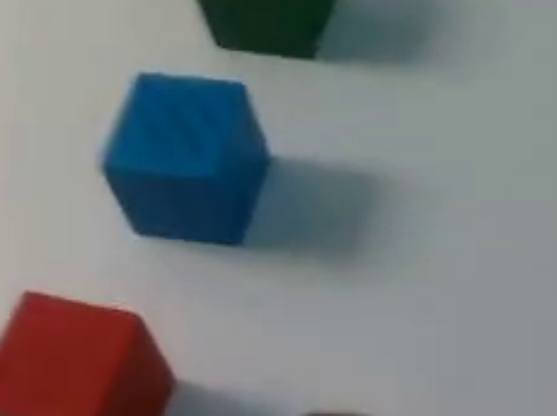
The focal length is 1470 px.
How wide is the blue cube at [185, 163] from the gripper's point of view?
about 7.1 cm
